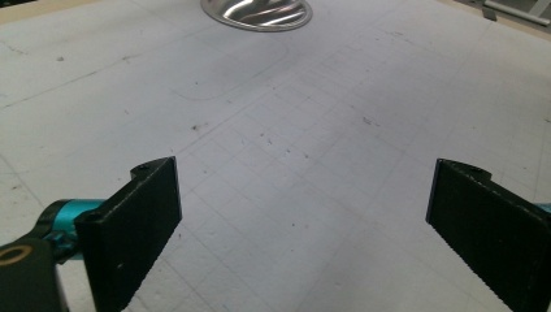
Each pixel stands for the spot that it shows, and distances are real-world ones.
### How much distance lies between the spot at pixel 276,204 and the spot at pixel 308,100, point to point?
114 mm.

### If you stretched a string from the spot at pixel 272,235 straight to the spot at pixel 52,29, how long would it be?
310 mm.

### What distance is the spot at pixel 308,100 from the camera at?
257 mm.

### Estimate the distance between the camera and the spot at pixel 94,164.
187 mm.

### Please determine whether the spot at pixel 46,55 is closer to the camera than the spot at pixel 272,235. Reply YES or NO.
NO.

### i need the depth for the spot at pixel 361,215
186 mm.

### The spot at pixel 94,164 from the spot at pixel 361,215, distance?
181 mm.

